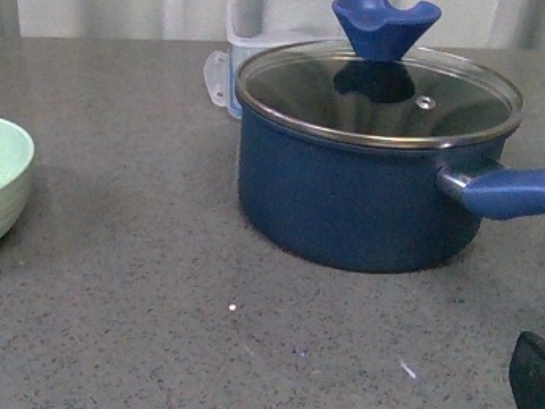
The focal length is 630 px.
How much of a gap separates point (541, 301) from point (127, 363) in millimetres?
232

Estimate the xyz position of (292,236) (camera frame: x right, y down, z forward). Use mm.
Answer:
(11, 20, 388)

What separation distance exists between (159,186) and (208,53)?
321 mm

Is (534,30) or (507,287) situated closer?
(507,287)

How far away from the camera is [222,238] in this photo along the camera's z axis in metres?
0.406

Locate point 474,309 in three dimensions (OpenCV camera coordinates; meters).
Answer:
(0.110, 0.058, 0.363)

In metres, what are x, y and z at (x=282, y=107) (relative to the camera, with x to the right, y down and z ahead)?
(0.005, -0.056, 0.364)

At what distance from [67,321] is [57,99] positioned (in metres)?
0.332

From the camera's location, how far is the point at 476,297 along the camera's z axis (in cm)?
37.3

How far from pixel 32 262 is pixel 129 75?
0.341 m

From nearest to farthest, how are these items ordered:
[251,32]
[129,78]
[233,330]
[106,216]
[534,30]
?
[233,330]
[106,216]
[129,78]
[251,32]
[534,30]

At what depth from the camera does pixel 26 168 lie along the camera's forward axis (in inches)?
13.69

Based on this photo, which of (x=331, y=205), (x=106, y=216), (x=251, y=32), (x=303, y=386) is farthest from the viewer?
(x=251, y=32)

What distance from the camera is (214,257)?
1.269 ft

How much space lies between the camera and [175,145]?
522mm

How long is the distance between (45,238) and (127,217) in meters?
0.057

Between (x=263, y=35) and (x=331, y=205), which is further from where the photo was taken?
(x=263, y=35)

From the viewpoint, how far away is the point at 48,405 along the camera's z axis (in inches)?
10.90

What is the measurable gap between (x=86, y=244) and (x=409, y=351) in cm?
20.0

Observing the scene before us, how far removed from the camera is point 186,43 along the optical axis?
76.1 cm

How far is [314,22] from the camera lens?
2.519 ft

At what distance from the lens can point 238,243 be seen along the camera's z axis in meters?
0.402

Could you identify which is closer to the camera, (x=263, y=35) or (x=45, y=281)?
(x=45, y=281)
